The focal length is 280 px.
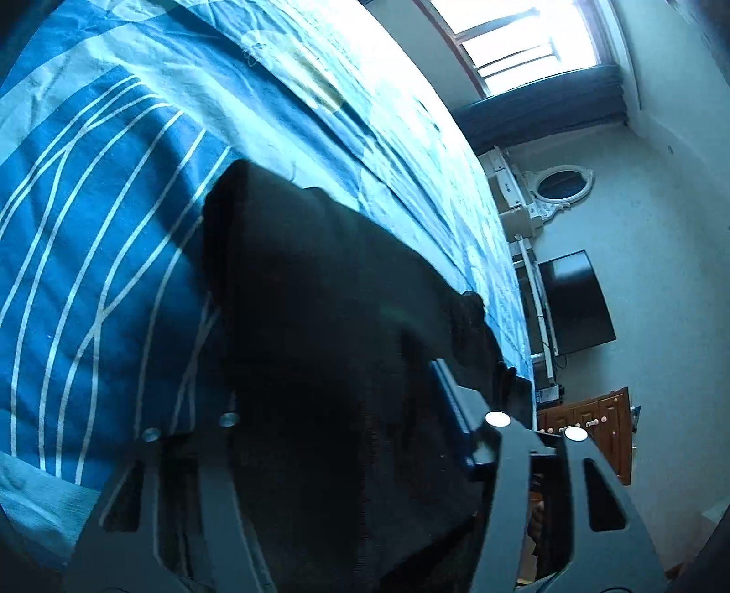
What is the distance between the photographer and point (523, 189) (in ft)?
8.61

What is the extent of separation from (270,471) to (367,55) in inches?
25.14

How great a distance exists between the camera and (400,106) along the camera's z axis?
0.44 m

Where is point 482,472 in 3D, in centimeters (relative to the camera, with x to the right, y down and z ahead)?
(3.3, 5.0, 6.2)

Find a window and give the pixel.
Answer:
(524, 41)

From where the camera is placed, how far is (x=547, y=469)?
6.1 centimetres

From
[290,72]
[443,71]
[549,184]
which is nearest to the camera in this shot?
[290,72]

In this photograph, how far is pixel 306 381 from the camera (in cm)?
8.1

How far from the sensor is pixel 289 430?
0.254 feet

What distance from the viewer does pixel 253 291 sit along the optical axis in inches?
2.91

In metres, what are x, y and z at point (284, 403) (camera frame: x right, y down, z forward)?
(-0.024, 0.032, 0.077)

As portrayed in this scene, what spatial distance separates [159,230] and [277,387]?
7.2 centimetres

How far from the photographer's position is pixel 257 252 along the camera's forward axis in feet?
0.25

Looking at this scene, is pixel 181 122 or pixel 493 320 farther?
pixel 493 320

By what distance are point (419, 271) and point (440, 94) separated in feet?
10.76

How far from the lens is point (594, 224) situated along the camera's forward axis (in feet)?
6.88

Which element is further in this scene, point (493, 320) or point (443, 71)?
point (443, 71)

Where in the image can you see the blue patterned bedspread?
(91, 192)

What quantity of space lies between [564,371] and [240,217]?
8.135 ft
